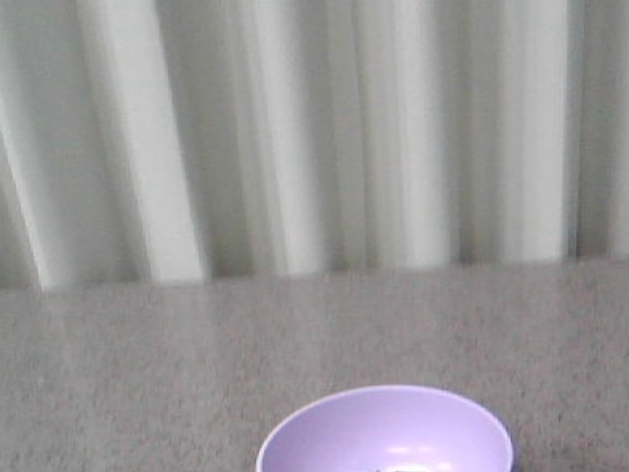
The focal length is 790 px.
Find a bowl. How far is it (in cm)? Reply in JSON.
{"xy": [380, 429], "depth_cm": 47.0}
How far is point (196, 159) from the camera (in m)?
0.76
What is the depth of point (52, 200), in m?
0.79
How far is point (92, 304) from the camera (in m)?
0.77
